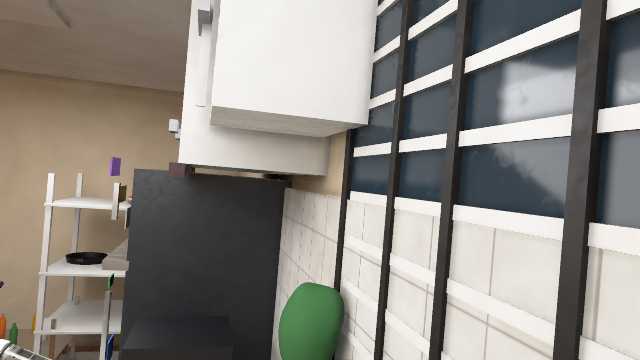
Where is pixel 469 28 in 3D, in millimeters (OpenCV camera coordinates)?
(218, -221, 632)

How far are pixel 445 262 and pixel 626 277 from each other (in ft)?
0.894

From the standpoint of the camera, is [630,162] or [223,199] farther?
[223,199]

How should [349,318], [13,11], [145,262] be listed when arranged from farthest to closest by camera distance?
[13,11]
[145,262]
[349,318]

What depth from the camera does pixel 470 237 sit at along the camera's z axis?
58.9 centimetres

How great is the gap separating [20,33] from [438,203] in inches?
129.32

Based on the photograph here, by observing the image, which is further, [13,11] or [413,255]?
[13,11]

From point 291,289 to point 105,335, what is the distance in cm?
90.0

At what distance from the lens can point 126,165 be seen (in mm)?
4464

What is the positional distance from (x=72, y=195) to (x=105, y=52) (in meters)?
1.807

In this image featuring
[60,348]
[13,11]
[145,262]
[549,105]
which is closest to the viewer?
[549,105]

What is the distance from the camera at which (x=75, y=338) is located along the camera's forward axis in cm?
398.5

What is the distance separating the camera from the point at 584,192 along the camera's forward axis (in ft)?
1.345

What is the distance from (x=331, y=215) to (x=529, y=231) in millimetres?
765

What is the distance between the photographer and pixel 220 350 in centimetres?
142.4

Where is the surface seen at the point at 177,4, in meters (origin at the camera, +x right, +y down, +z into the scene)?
(-0.711, -0.875, 2.162)

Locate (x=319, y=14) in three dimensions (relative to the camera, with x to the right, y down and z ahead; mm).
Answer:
(-1, -369, 966)

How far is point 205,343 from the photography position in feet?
4.740

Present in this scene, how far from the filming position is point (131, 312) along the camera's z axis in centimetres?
178.1

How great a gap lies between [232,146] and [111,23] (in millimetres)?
1753

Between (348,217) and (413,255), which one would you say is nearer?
(413,255)

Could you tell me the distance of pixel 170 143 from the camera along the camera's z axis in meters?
4.571

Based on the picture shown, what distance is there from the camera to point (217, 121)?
1185 millimetres
